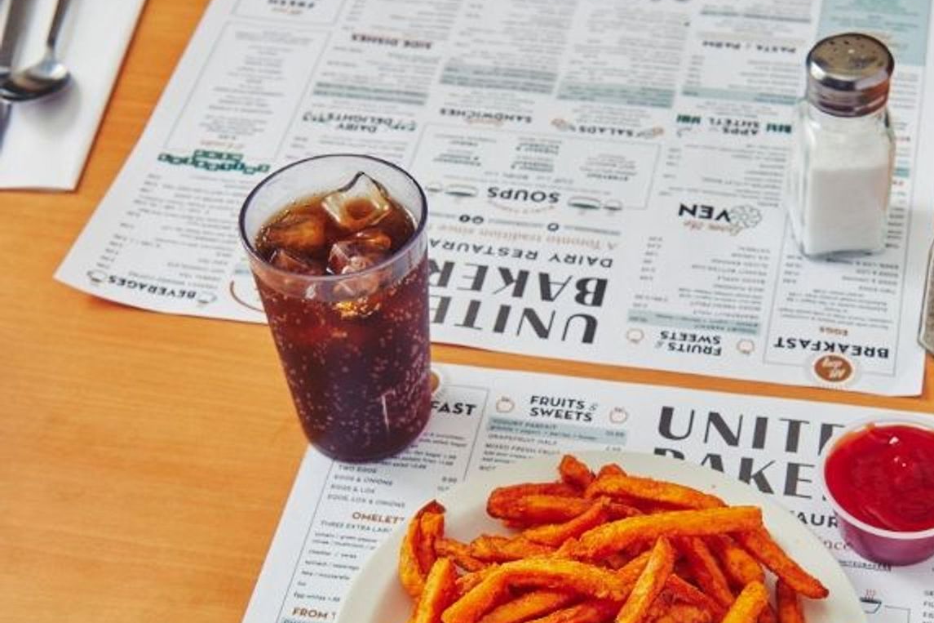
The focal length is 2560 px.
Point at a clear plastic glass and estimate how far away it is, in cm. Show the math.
Position in the image: (349, 315)
Edge pixels: (317, 156), (378, 460)
Apparent size = √((378 - 317)² + (460 - 156)²) = 310 px
Physical size ≈ 12.4 cm
Depth = focal length × physical size / apparent size = 2560 × 12.4 / 310 = 102.4 cm
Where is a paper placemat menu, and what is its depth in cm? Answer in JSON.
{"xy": [551, 144], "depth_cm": 121.8}
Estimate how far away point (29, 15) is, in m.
1.296
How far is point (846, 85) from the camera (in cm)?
107.8
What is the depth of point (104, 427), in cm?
109.4
